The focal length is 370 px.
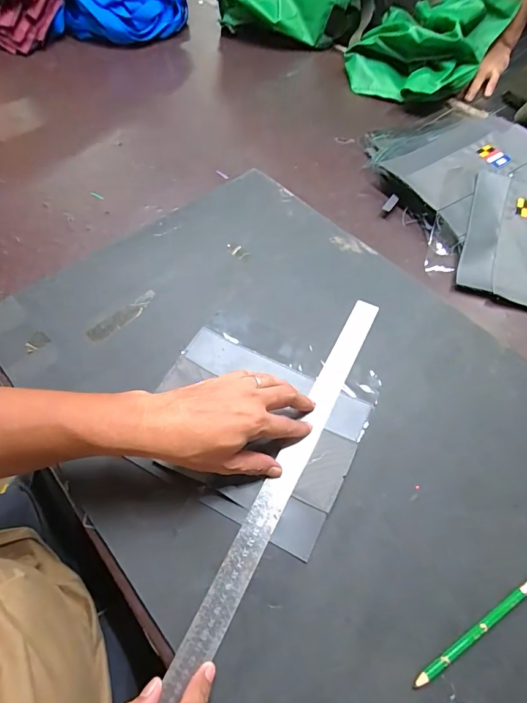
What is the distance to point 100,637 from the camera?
1.151 feet

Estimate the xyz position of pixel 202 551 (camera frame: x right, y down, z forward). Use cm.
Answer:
(-5.6, 18.4, 33.1)

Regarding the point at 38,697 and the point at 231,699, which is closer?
the point at 38,697

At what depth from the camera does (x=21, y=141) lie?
0.71 metres

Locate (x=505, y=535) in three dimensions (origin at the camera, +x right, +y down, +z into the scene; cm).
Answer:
(22.5, 17.3, 34.8)

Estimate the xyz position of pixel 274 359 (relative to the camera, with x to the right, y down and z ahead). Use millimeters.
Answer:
(12, 12, 449)

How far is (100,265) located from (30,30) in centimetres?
69.2

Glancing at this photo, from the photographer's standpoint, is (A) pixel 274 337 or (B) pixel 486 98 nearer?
(A) pixel 274 337

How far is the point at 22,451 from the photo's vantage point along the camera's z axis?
0.28 m

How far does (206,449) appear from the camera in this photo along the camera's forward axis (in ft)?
1.00

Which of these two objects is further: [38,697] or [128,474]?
[128,474]

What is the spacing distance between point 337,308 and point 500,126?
479 millimetres

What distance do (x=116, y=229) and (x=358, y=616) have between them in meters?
0.57

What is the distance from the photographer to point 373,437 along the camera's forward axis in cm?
39.4

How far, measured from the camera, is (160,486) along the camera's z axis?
0.36 m

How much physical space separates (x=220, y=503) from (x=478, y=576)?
0.24m

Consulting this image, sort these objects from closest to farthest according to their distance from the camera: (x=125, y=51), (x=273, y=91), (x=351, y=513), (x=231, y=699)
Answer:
(x=231, y=699) → (x=351, y=513) → (x=273, y=91) → (x=125, y=51)

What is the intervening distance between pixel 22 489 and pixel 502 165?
83.7 centimetres

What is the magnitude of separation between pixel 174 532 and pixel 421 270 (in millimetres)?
456

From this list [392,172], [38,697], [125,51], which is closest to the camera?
[38,697]

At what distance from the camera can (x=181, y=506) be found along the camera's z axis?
35.1cm

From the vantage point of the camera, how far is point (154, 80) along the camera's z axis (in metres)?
0.89

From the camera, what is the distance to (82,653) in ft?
0.99
